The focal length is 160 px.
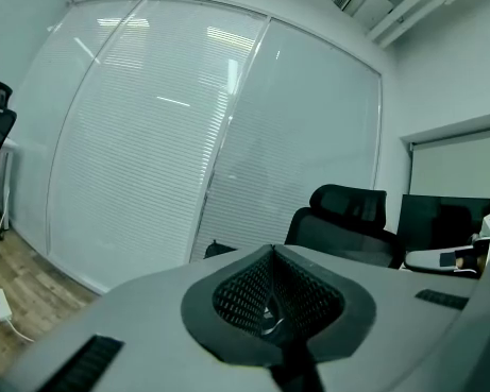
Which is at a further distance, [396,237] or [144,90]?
[144,90]

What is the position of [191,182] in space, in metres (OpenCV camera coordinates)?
(-0.314, -0.076, 0.941)

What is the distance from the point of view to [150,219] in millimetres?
938

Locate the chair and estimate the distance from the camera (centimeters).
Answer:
(348, 222), 59.4 centimeters

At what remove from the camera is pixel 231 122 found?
923 mm

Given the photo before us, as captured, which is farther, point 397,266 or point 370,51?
point 370,51

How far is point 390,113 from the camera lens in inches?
40.40

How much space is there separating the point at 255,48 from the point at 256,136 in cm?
70.0

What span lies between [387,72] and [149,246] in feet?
8.711

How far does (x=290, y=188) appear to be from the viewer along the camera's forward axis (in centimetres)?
100.3

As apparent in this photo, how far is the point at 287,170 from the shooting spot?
0.990 m

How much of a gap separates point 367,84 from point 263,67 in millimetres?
1009

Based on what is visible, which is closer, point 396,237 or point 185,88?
point 396,237

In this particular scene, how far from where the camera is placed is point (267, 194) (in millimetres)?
993

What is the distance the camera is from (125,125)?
85.2cm

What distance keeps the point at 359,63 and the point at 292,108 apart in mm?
997

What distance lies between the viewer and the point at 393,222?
110.5cm

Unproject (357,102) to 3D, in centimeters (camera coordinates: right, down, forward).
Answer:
(93.3, -76.7, 98.9)
